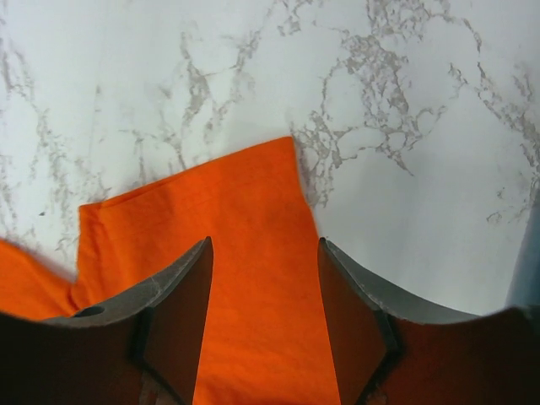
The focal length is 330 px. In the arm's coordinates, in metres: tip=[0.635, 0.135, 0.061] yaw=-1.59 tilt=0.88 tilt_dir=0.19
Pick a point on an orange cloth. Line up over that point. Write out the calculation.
Orange cloth: at (265, 353)
Where the gripper would land: (280, 239)
Error right in the image ≈ -0.010 m
Error up in the image ≈ -0.067 m
Image right, in the arm's axes = (cos(yaw), sin(yaw)) = (cos(-1.59), sin(-1.59)) = (-0.019, -1.000)
Image up, in the arm's axes = (-sin(yaw), cos(yaw)) = (1.000, -0.019)
Move = error right · image right + error up · image up = -0.010 · (-0.019, -1.000) + (-0.067) · (1.000, -0.019) = (-0.067, 0.011) m
Goal = tip + move = (0.635, 0.135) + (-0.067, 0.011) = (0.568, 0.146) m
Length of the move = √((-0.067)² + 0.011²) = 0.068 m
Lined up before moving (within 0.02 m)? 0.068 ≥ 0.02, so no
